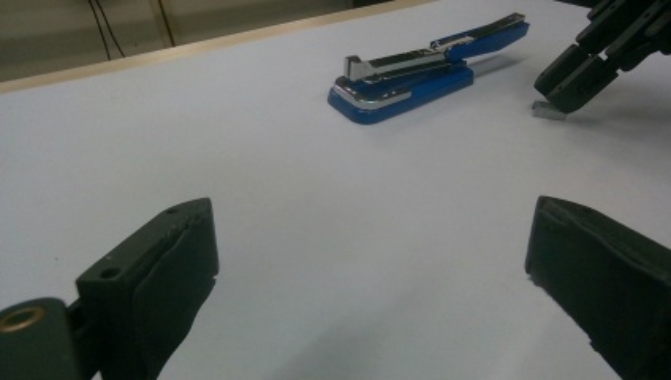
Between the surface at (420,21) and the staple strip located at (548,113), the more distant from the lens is the surface at (420,21).
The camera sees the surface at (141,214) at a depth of twenty centimetres.
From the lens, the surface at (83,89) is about thirty-one centimetres away.
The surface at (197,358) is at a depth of fourteen centimetres.
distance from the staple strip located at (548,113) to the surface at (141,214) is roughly thirty centimetres
